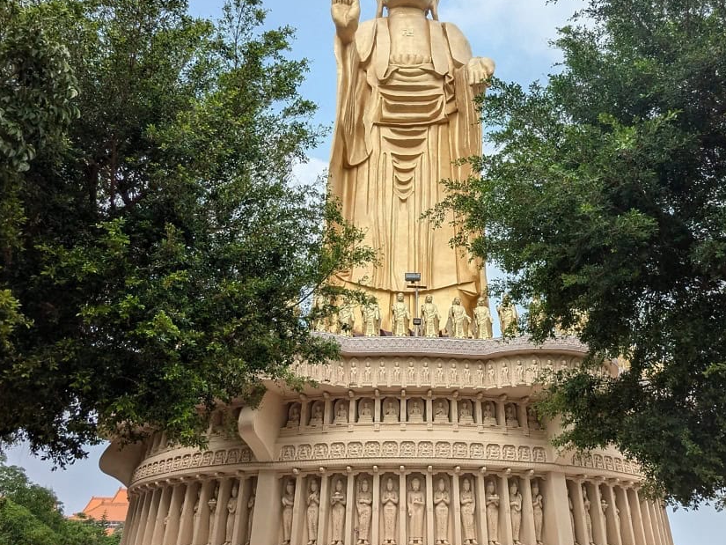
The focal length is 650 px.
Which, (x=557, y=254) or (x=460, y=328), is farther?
(x=460, y=328)

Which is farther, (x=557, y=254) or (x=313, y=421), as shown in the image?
(x=313, y=421)

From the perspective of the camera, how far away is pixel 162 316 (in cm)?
633

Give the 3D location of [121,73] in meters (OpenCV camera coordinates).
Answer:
(-2.81, -2.34, 7.74)

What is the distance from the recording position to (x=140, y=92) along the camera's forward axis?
7774 millimetres

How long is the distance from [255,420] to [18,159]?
7510 millimetres

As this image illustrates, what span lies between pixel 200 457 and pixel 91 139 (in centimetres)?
822

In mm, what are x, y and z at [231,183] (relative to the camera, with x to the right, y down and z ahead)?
(-1596, -1103, 8106)

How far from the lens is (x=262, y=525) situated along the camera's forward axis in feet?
41.2

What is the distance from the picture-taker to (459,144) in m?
19.2

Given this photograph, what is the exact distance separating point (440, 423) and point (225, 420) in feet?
14.5

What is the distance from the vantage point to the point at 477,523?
1233cm

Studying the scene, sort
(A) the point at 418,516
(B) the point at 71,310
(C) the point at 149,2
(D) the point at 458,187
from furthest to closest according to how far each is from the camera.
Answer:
(A) the point at 418,516
(D) the point at 458,187
(C) the point at 149,2
(B) the point at 71,310

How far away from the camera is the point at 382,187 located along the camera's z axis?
1890 cm

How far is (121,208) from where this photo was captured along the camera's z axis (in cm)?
777

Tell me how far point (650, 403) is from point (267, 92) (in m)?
6.71

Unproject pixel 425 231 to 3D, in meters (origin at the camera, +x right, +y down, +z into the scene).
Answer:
(1.78, -1.16, 18.28)

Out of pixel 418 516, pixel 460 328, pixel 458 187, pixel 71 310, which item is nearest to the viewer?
pixel 71 310

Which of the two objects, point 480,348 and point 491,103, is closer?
point 491,103

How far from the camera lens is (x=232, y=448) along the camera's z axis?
13.5 metres

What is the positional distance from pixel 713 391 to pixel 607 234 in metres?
1.96

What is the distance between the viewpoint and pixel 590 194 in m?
6.80

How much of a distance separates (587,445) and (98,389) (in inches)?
236
